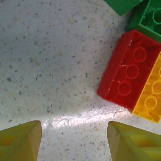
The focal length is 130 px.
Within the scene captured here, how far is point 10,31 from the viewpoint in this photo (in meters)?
0.110

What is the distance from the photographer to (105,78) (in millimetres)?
126

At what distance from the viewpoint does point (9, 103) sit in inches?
4.66

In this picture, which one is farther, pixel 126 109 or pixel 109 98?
pixel 126 109

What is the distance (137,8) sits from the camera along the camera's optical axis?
0.397 feet

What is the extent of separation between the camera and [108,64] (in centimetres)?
13.4

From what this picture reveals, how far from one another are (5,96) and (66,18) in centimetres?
9.1

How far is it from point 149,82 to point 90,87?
0.056 metres

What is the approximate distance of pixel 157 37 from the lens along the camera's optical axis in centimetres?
11.7

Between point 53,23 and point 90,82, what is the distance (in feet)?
0.216

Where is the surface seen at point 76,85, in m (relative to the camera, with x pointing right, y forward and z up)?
(-0.004, 0.130, -0.005)

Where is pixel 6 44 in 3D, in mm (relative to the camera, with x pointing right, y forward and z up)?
(-66, 111, 32)

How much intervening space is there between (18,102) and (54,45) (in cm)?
6.4

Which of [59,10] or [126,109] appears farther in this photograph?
[126,109]

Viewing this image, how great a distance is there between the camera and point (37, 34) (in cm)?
11.5

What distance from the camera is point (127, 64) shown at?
0.116 meters

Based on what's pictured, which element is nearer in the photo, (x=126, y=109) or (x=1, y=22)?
(x=1, y=22)

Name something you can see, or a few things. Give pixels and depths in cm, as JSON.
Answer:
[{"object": "red brick", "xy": [129, 69], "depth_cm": 11.7}, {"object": "yellow brick", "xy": [156, 87], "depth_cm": 12.7}]
